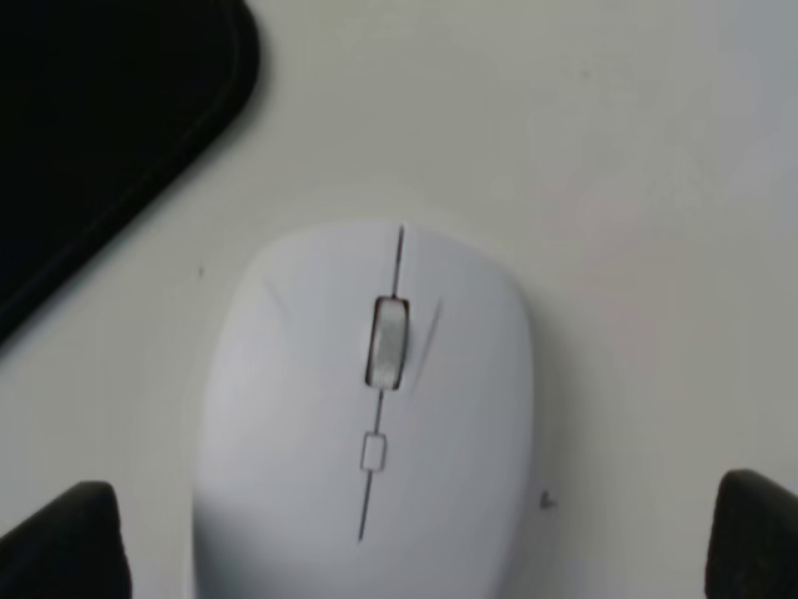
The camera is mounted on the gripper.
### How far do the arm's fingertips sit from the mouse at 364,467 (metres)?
About 0.030 metres

